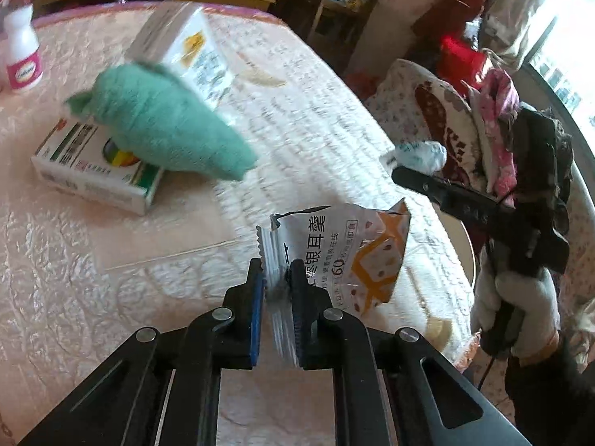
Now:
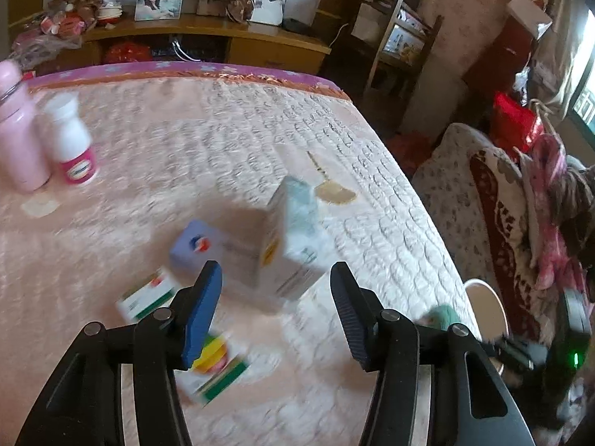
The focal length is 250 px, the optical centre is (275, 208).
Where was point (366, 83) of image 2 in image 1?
[311, 28]
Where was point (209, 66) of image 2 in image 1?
[151, 3]
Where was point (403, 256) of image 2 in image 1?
[339, 132]
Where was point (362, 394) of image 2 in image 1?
hidden
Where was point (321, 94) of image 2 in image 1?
[258, 20]
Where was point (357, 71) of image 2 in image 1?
[302, 19]
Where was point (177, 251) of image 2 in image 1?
hidden
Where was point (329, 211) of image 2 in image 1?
[257, 89]
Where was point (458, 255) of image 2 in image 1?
hidden
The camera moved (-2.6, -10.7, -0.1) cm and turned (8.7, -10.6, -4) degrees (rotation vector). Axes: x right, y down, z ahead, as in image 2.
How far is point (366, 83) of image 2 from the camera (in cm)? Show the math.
Same point in image 1: (311, 28)
Lens distortion: too large to triangulate
Depth by eye ≈ 112.6 cm
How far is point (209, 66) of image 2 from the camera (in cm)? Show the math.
Same point in image 1: (151, 3)
Lens distortion: too large to triangulate
Depth by eye ≈ 49.4 cm
